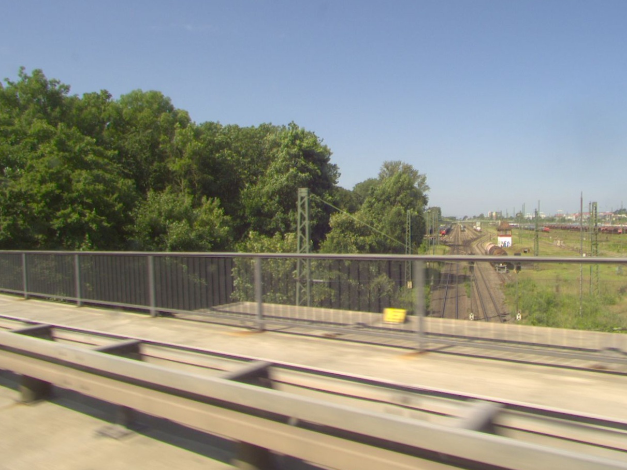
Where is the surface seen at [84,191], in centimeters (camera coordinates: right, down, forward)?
(-1421, -263, 3358)

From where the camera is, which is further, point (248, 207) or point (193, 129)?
point (248, 207)

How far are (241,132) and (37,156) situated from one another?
30373 mm

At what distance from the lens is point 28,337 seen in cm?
395

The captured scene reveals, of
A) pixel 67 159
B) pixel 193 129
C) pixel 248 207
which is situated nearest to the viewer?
pixel 67 159

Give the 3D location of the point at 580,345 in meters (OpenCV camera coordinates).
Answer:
(18.90, 7.53, 34.20)

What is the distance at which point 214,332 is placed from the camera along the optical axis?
6.93m

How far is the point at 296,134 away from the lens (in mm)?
62484

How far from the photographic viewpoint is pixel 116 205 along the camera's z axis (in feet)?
118

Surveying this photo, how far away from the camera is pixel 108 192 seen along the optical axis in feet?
136

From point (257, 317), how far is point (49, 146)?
35866 millimetres

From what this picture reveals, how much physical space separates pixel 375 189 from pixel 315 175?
17.6m

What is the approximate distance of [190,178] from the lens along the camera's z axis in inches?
2309

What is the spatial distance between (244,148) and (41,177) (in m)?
41.6

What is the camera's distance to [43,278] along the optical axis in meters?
11.0

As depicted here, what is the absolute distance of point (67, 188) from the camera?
33828 millimetres

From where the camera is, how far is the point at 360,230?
45263 millimetres

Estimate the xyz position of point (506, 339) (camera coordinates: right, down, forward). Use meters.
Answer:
(16.39, 8.50, 41.57)

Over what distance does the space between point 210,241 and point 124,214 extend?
9.54 m

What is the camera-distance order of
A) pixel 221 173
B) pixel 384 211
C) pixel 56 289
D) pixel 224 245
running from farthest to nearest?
pixel 384 211, pixel 221 173, pixel 224 245, pixel 56 289

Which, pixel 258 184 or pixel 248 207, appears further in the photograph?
pixel 258 184

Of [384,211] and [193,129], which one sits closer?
[193,129]

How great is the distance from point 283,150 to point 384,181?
21.1 metres
